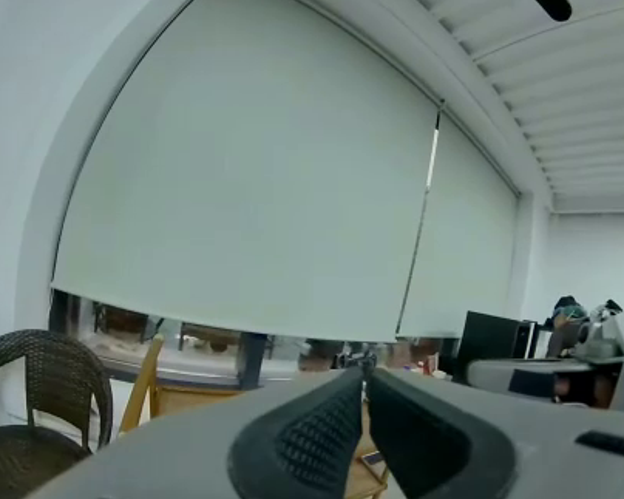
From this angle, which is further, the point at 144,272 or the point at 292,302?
the point at 292,302

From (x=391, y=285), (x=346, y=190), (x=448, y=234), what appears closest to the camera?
(x=346, y=190)

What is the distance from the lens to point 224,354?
1.259 metres

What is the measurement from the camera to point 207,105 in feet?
3.061

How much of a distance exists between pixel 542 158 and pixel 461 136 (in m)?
1.455

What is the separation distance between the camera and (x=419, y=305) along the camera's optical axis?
1.439 m

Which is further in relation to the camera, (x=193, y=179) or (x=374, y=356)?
(x=374, y=356)

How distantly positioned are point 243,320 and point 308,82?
4.010ft

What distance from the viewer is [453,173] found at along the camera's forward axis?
1607mm

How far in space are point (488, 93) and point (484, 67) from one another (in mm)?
236

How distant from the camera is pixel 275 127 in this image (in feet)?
3.461

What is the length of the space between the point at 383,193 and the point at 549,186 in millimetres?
3018

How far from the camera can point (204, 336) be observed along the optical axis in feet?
4.022

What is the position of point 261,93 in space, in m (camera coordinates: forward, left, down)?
(1.021, 0.265, -0.742)

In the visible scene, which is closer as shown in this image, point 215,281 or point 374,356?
point 215,281

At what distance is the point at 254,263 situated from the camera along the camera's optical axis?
1.031 m

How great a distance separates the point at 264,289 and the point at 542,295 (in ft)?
12.323

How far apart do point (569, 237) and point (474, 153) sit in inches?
100.02

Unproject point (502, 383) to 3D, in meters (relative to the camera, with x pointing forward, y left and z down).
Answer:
(0.123, -0.139, 0.104)

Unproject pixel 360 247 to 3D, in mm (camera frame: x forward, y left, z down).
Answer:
(1247, -262, -9)

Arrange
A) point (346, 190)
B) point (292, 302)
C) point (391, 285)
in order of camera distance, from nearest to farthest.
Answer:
point (292, 302)
point (346, 190)
point (391, 285)

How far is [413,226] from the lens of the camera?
1.411 metres

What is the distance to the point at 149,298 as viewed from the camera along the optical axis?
865 mm
